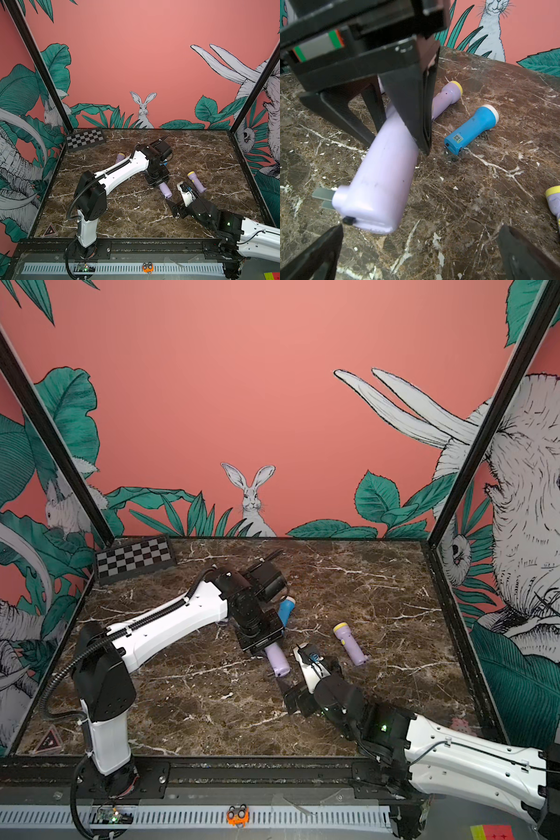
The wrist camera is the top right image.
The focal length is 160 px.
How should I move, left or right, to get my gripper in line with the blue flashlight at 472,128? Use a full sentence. The side of the gripper that the blue flashlight at 472,128 is on is the right.
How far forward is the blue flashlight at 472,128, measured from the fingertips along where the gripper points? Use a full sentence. Depth-wise, along the approach, the blue flashlight at 472,128 lies in front of the fingers by 8.8 inches.
